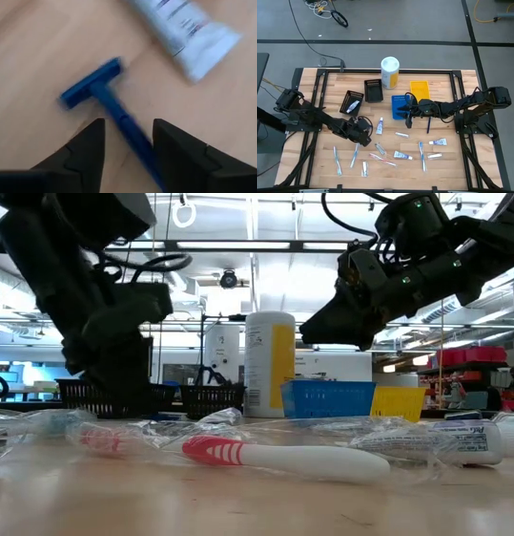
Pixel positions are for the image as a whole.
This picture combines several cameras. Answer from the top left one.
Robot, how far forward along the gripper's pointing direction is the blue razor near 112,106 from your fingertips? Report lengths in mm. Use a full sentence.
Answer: Depth-wise, along the approach, the blue razor near 112,106 lies in front of the fingers by 10mm.
